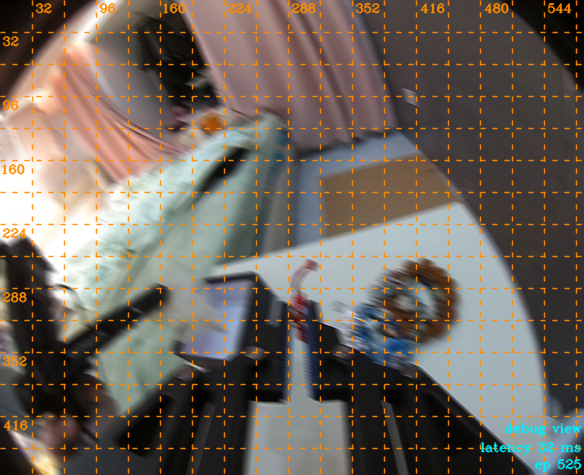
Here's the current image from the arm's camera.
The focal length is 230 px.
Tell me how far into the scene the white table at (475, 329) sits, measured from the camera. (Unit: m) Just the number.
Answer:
0.162
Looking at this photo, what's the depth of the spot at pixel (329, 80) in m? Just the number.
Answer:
1.096
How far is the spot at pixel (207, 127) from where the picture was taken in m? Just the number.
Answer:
1.203
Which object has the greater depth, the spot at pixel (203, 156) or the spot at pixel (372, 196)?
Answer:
spot at pixel (372, 196)
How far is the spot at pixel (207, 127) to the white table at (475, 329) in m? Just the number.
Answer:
1.544
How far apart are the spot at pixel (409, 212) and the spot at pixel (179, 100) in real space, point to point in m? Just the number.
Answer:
2.164
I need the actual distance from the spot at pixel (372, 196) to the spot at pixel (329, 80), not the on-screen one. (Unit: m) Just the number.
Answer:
0.821
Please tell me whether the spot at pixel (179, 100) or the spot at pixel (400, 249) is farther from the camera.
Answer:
spot at pixel (179, 100)
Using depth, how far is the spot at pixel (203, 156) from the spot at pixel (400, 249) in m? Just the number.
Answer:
0.758
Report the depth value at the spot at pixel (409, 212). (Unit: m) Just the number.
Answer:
0.864
